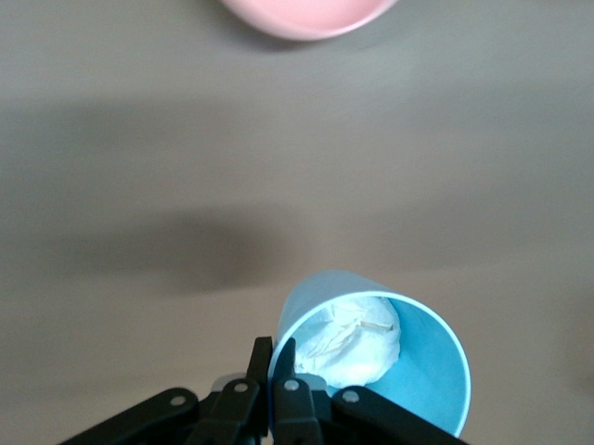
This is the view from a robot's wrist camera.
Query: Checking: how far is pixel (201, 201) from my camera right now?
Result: 11.5 in
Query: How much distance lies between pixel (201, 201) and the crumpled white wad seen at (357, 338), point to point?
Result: 6.7 in
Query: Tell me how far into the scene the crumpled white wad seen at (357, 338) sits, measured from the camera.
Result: 7.3 in
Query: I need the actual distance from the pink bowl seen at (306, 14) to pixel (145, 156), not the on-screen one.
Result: 6.1 in
